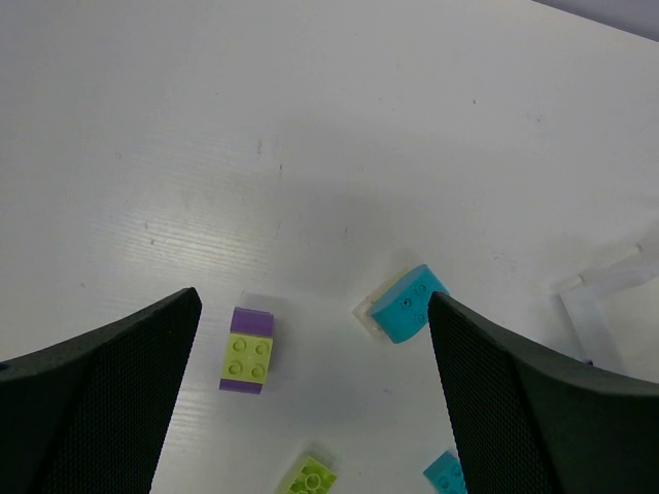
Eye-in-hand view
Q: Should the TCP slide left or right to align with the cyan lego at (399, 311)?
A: My answer: right.
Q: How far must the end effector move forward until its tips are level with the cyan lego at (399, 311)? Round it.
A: 8 centimeters in the pointing direction.
